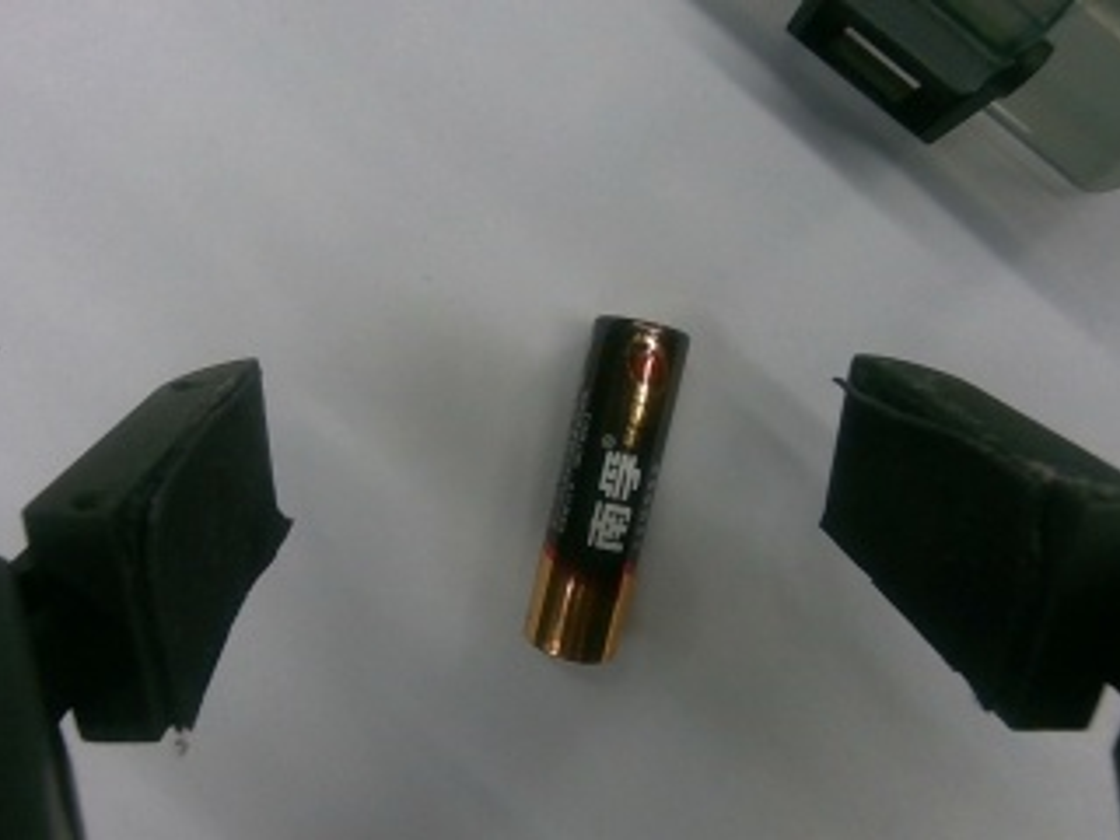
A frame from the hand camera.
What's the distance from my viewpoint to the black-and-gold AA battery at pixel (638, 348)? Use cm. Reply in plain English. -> The camera sees the black-and-gold AA battery at pixel (638, 348) at a depth of 10.3 centimetres.
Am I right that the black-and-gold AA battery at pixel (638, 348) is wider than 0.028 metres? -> no
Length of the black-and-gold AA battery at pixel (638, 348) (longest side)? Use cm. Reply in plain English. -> Measured end to end, the black-and-gold AA battery at pixel (638, 348) is approximately 4.9 centimetres.
